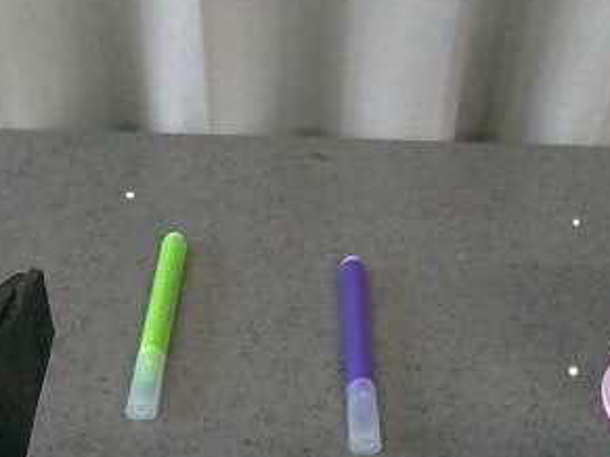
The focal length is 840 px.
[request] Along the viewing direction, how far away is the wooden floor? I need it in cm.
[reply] not in frame
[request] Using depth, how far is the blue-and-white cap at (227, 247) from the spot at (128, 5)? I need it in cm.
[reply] can't see any blue-and-white cap
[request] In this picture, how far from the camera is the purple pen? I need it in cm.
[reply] 46.7
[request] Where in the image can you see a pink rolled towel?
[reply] not found
